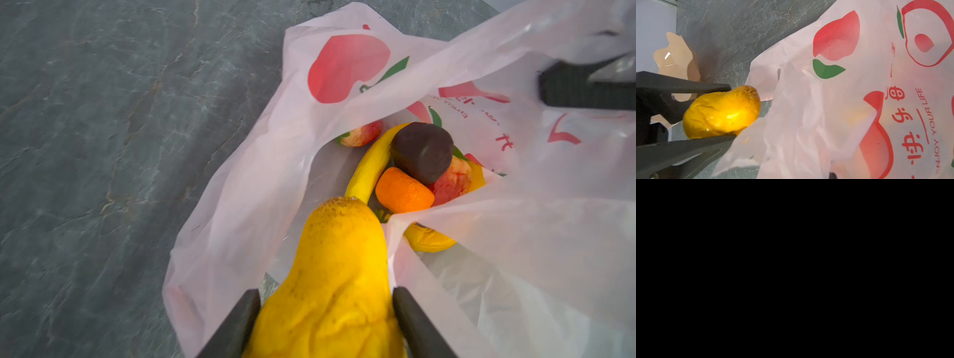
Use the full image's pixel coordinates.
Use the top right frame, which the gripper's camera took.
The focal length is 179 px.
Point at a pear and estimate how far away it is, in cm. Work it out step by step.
Location: (722, 111)
Endpoints: (717, 92), (726, 134)
Apparent size = √((726 - 717)² + (134 - 92)²) = 43 px
Real size ≈ 3.9 cm
Depth = focal length · real size / apparent size = 179 · 3.9 / 43 = 16.2 cm
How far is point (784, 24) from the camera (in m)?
0.358
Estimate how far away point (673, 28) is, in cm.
66.5
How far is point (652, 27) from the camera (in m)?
0.616
